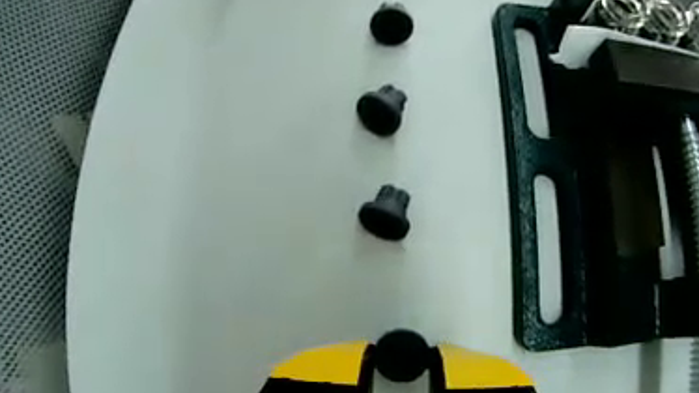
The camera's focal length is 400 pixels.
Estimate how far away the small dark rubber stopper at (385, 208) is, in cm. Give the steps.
Actual size ≈ 1.8 cm
Opposite edges: (385, 186), (385, 238)
Apparent size = 238 - 186 = 52 px
Distance from the camera = focal length * actual size / apparent size = 400 * 1.8 / 52 = 13.8 cm
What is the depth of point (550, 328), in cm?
12.7
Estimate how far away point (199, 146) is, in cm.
15.2
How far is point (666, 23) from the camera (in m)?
0.120
